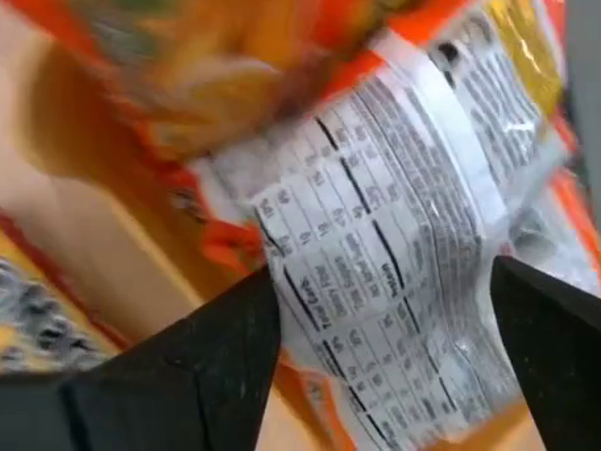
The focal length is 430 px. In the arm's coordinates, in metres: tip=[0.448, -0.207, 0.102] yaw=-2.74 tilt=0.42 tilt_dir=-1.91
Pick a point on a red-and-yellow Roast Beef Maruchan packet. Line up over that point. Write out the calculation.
Red-and-yellow Roast Beef Maruchan packet: at (8, 323)
Spot straight below the gripper: (385, 286)
Gap right in the image ≈ -0.112 m
Gap up in the image ≈ -0.022 m
Image right, in the arm's axes = (cos(yaw), sin(yaw)) = (cos(-2.74), sin(-2.74)) = (-0.920, -0.391)
Image up, in the arm's axes = (-sin(yaw), cos(yaw)) = (0.391, -0.920)
Move = gap right * image right + gap up * image up = -0.112 * (-0.920, -0.391) + (-0.022) * (0.391, -0.920) = (0.094, 0.064) m
Target = tip + move = (0.448, -0.207) + (0.094, 0.064) = (0.542, -0.143) m
Length of the move = sqrt(0.094^2 + 0.064^2) = 0.114 m
Lined up already (within 0.02 m)? 0.114 >= 0.02, so no
